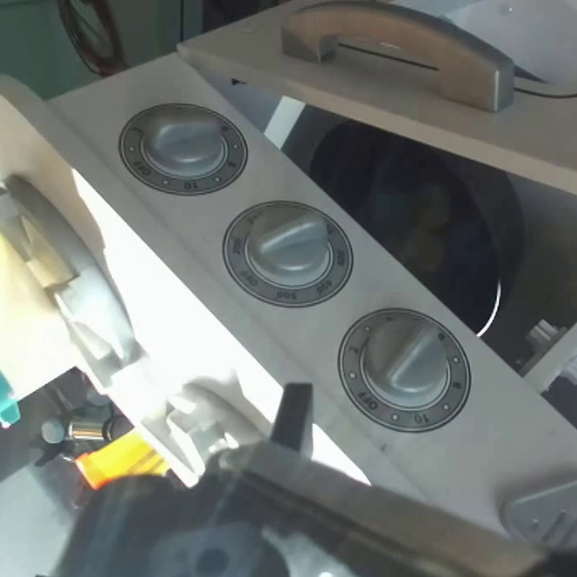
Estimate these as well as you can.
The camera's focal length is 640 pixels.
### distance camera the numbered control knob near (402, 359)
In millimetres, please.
About 262 millimetres.

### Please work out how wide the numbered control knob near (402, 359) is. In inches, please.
About 2.2 inches.

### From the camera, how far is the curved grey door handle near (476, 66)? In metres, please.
About 0.248 metres.

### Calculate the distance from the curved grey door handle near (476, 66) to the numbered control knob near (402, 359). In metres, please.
About 0.119 metres.

